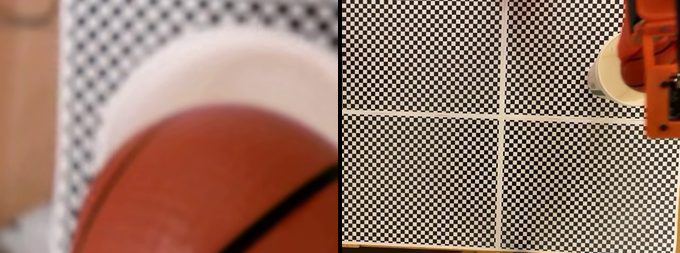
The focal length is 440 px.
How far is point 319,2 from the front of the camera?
0.198 metres

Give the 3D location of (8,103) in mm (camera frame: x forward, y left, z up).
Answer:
(1006, 344, 53)

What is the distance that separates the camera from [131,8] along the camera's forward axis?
0.743 feet

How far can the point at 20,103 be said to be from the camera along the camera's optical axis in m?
0.996

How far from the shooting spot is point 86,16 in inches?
9.25

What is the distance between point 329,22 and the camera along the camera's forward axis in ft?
0.654

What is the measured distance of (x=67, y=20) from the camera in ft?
0.784

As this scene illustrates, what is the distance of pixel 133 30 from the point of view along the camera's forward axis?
22.9 cm

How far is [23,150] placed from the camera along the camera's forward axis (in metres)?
1.018

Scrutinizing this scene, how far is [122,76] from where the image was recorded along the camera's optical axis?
237mm
